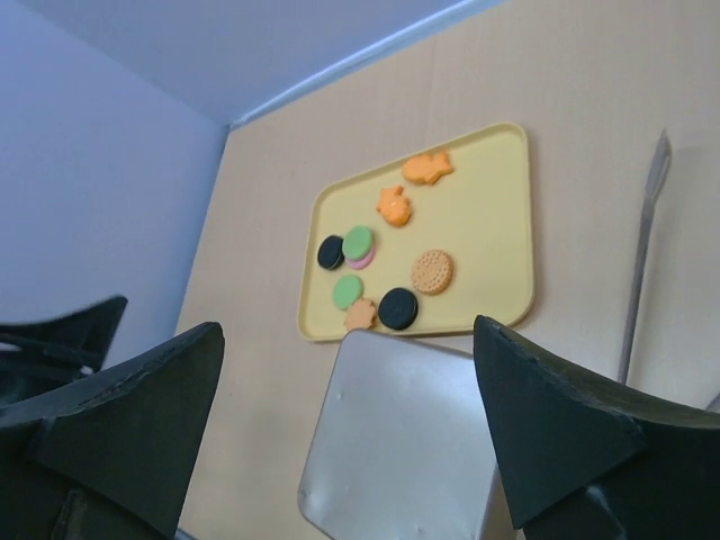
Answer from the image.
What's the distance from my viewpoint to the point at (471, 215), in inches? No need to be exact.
18 inches or so.
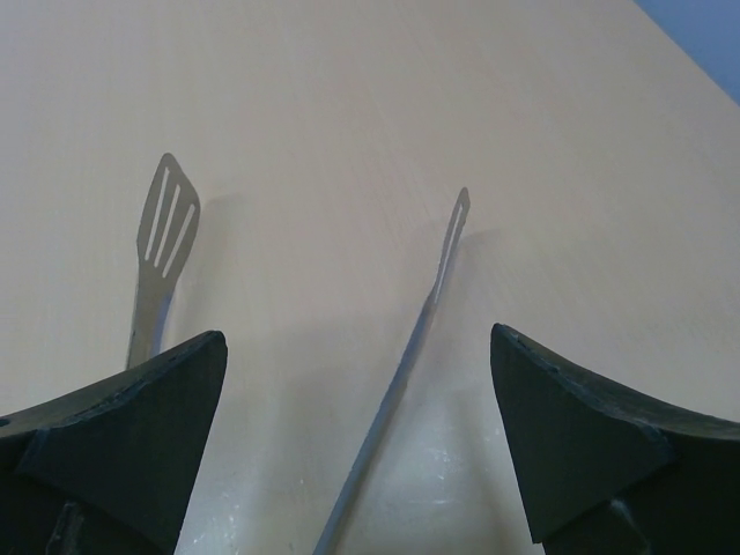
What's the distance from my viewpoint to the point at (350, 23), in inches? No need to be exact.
12 inches or so.
